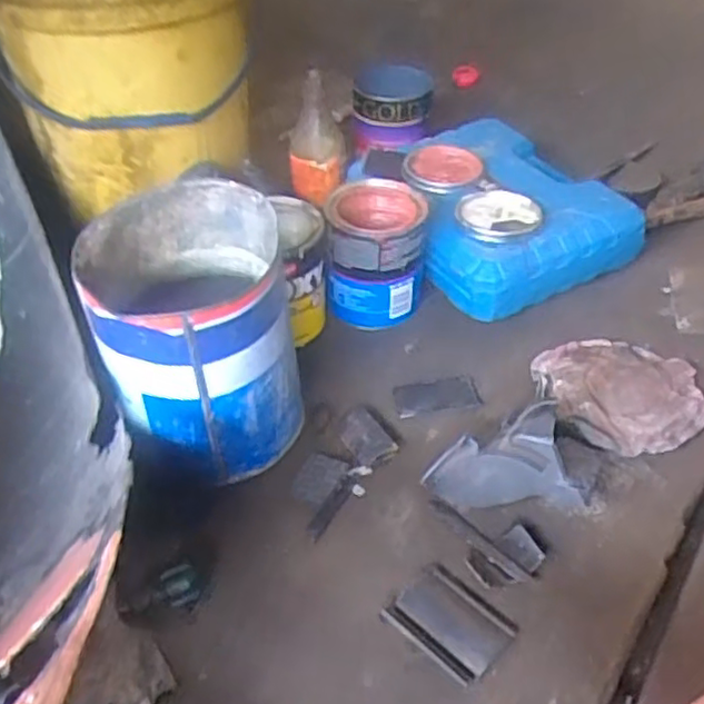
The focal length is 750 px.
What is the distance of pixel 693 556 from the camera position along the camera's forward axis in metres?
0.60

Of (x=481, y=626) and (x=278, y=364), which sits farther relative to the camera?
(x=278, y=364)

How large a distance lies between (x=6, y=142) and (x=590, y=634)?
71.5cm

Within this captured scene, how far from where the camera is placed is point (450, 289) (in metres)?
0.78

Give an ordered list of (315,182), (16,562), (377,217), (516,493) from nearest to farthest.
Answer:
1. (16,562)
2. (516,493)
3. (377,217)
4. (315,182)

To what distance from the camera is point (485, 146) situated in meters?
0.91

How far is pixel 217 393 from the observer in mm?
558

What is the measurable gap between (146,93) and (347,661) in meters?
0.58

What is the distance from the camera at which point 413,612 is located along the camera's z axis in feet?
1.79

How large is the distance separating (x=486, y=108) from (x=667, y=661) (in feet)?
3.15

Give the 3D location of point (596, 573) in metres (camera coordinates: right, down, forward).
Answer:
(0.189, 0.171, 0.578)

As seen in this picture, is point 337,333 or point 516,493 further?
point 337,333

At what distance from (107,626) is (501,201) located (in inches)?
22.06

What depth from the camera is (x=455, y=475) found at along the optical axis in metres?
0.61

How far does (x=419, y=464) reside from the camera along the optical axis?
647 mm

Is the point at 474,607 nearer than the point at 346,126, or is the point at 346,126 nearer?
the point at 474,607

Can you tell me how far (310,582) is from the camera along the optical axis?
1.866ft

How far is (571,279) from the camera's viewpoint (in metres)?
0.79

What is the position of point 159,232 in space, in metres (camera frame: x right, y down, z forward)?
(-0.164, -0.101, 0.638)

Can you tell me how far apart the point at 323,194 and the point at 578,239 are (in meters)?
0.31

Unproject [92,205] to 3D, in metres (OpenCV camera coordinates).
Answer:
(-0.286, -0.162, 0.829)

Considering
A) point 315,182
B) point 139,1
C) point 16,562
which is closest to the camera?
point 16,562

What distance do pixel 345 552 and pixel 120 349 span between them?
0.759ft
